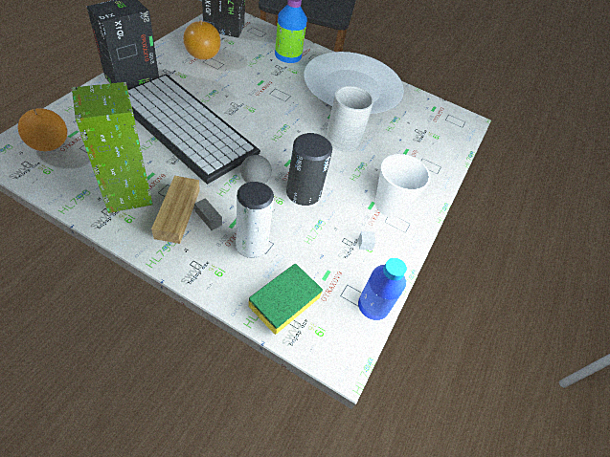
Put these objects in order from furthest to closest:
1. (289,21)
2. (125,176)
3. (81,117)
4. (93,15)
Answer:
(289,21)
(93,15)
(125,176)
(81,117)

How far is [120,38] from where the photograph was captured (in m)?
0.837

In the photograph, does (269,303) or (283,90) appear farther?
(283,90)

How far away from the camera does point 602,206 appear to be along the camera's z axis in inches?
87.47

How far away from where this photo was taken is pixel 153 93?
2.978 feet

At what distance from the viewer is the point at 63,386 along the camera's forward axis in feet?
4.512

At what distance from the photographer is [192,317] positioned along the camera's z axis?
1.569m

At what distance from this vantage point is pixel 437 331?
1672 mm

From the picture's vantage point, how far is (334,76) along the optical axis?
3.450 ft

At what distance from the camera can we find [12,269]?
1.586m

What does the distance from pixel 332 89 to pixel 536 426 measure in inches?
52.44

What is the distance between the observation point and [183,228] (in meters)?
0.719

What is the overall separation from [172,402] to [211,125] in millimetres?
948

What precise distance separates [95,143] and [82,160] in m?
0.209

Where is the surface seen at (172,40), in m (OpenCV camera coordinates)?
(-0.318, -0.453, 1.057)

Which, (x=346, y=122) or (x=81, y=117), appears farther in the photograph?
(x=346, y=122)

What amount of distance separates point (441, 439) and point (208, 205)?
1.179 m

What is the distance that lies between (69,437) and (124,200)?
96.3 centimetres

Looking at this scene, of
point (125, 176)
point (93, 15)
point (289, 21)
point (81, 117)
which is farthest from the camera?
point (289, 21)

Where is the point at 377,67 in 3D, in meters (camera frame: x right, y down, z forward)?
(0.179, -0.397, 1.082)

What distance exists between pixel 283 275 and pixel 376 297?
145 millimetres

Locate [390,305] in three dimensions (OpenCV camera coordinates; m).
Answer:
(0.125, 0.113, 0.645)
